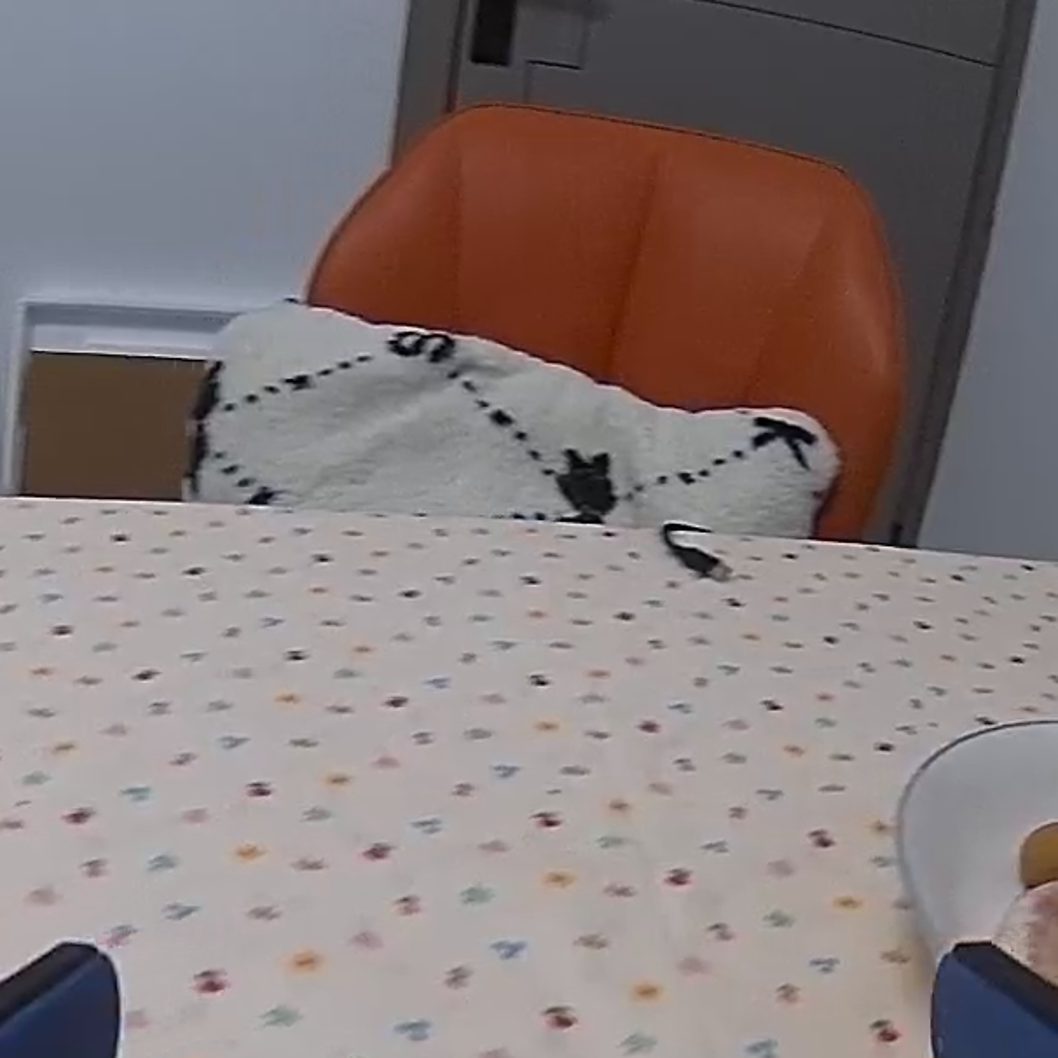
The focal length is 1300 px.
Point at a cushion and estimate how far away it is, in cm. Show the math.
Pixel: (493, 425)
Endpoints: (210, 396), (839, 469)
Size in the image = sqrt((839 - 210)^2 + (469 - 396)^2) = 633 px
Physical size: about 46.8 cm
Depth = focal length * physical size / size in the image = 1300 * 46.8 / 633 = 96.1 cm
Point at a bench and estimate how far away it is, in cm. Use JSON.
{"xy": [285, 807], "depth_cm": 38.8}
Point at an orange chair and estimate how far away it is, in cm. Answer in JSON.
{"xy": [634, 267], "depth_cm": 103.6}
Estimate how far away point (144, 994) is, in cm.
30.8
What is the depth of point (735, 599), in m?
0.567
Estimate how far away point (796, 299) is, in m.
0.976
